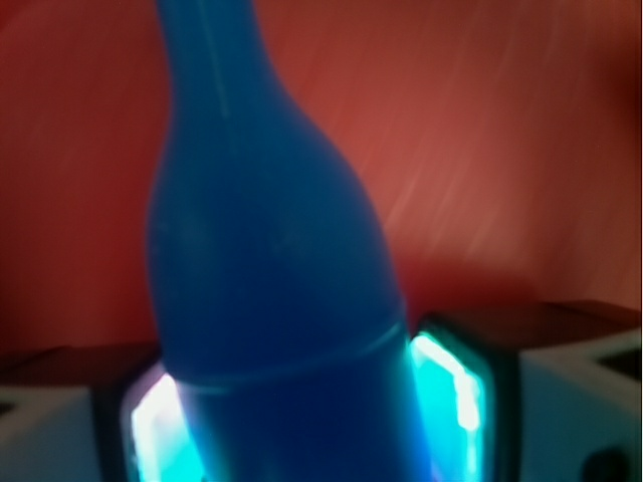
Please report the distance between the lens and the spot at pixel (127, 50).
0.070 meters
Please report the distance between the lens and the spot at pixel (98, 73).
0.071 meters
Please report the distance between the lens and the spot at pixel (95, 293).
0.078 meters
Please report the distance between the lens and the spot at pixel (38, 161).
0.074 meters
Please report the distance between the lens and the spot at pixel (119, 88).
0.071 meters
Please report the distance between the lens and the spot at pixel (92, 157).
0.074 meters
